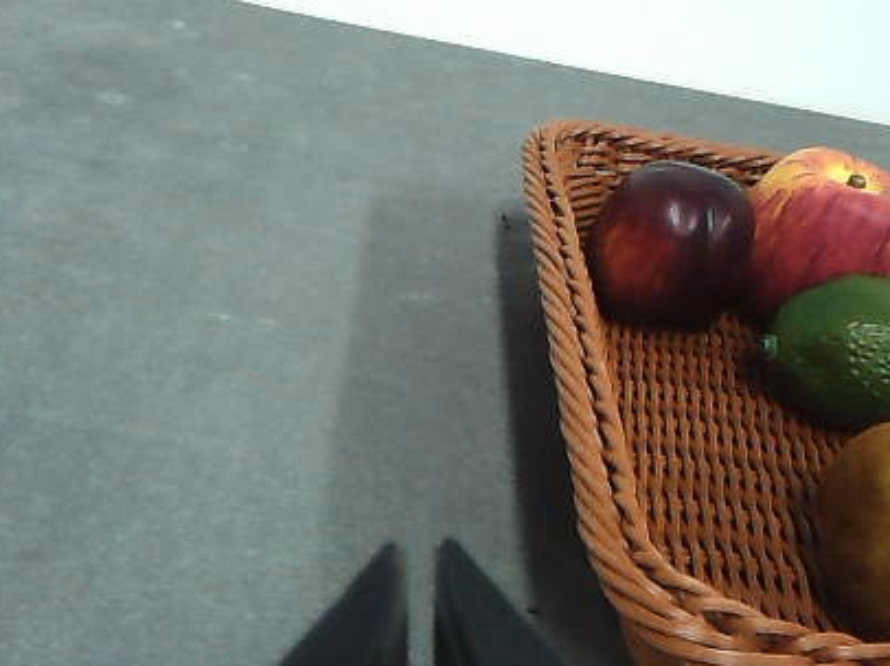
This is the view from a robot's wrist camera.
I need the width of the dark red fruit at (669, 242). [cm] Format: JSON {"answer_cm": 6.0}
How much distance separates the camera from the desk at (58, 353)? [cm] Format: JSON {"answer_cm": 32.6}
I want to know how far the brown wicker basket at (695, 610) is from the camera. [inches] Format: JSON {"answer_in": 8.0}
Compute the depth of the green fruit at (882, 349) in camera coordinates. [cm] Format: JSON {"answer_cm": 33.3}
